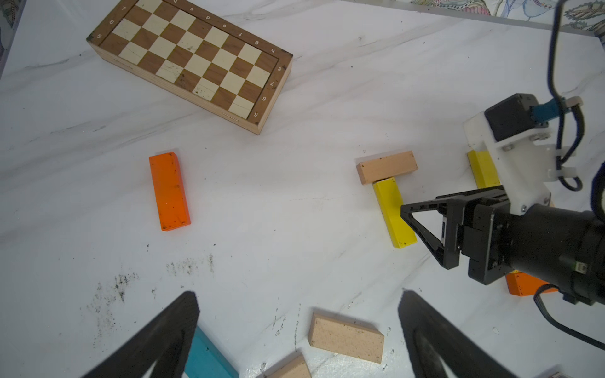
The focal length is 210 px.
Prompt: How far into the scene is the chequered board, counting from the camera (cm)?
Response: 28.5 cm

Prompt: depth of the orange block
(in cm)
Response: 25.9 cm

